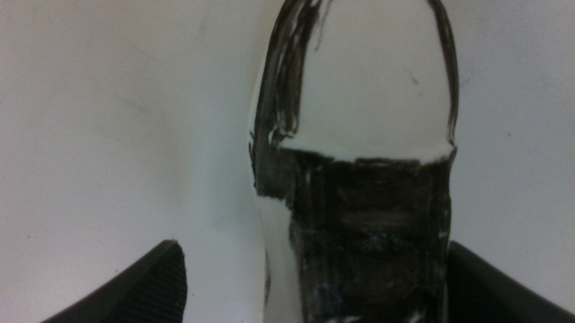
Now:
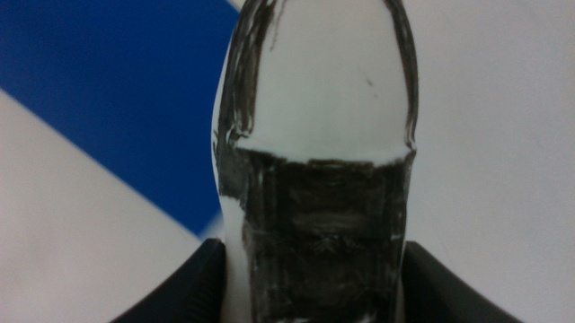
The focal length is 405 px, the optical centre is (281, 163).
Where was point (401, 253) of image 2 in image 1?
on the gripper
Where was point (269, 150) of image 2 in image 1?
moved
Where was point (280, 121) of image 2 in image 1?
moved
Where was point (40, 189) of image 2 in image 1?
out of view
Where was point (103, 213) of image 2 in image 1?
out of view
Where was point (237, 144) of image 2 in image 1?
moved
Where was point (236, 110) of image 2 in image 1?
moved
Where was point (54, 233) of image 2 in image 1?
out of view
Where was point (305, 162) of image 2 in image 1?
moved
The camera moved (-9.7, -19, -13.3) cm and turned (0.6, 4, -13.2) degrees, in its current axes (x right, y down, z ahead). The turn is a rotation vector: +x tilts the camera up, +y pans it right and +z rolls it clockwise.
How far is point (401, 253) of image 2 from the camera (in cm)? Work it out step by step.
In image 1: it moves with the camera, so can't triangulate
Estimated depth: about 10.7 cm
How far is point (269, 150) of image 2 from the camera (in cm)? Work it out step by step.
In image 1: it moved, so can't triangulate
Estimated depth: about 8.7 cm
